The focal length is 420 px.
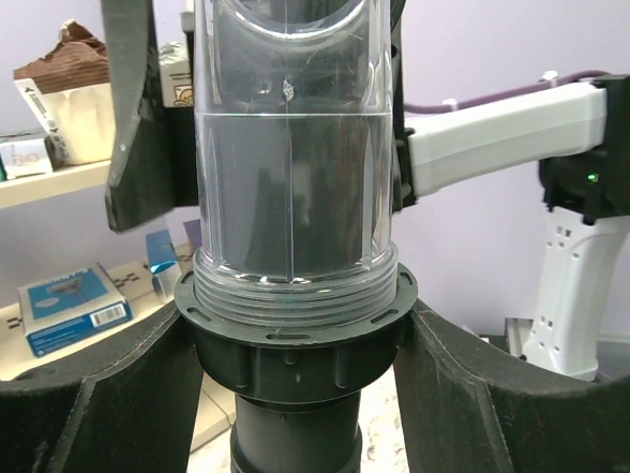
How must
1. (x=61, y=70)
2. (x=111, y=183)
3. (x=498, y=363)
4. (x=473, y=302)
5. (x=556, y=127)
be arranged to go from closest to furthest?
1. (x=498, y=363)
2. (x=111, y=183)
3. (x=556, y=127)
4. (x=61, y=70)
5. (x=473, y=302)

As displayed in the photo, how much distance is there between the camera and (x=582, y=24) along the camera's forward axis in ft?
2.044

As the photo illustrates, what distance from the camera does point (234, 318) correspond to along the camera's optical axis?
0.097 meters

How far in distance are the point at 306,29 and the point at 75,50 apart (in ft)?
1.700

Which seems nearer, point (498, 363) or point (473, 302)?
point (498, 363)

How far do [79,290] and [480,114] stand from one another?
0.561m

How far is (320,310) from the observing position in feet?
0.310

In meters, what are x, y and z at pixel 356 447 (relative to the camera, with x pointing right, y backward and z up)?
(0.013, -0.129, -0.066)

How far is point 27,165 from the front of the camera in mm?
480

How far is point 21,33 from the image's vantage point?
69.3cm

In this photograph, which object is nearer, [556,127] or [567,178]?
[556,127]

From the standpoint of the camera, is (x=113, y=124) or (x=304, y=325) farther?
(x=113, y=124)

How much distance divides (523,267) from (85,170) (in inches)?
28.17

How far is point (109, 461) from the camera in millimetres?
75

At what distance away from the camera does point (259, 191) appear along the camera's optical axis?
91 millimetres

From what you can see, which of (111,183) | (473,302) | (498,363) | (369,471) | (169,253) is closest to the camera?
(498,363)

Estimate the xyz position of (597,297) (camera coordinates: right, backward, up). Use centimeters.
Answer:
(28.2, -41.2, -6.1)

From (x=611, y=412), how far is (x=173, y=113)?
0.206 metres

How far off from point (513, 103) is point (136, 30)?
0.277 m

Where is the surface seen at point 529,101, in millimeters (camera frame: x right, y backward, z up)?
(170, -329, 107)

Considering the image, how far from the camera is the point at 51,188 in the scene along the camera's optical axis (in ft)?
1.451

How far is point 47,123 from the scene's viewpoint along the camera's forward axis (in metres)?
0.504

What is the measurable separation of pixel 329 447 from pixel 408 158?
23.2 centimetres
